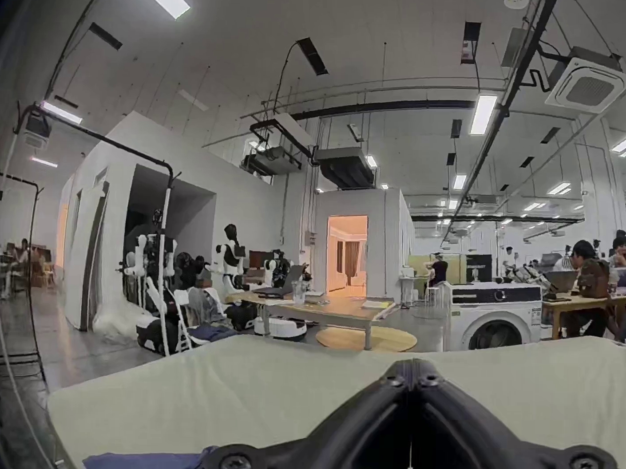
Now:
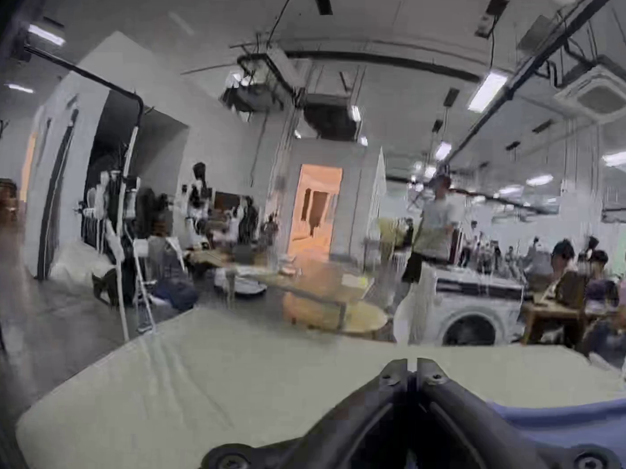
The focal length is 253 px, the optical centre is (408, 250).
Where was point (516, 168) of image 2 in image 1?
[535, 183]
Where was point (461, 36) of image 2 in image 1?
[448, 68]
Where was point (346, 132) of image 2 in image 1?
[364, 180]
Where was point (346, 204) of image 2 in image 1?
[376, 248]
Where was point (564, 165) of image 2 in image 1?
[579, 168]
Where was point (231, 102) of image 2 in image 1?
[251, 168]
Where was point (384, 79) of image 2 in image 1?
[390, 124]
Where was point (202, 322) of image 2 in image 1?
[236, 345]
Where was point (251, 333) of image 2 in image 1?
[279, 351]
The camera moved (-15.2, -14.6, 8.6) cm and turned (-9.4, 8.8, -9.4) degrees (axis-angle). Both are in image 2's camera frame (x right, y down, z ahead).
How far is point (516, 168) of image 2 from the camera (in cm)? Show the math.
Same point in image 1: (535, 183)
Lens distortion: too large to triangulate
Estimated depth: about 847.6 cm
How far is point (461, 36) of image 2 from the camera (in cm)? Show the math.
Same point in image 1: (448, 68)
Lens distortion: too large to triangulate
Estimated depth: about 392.3 cm
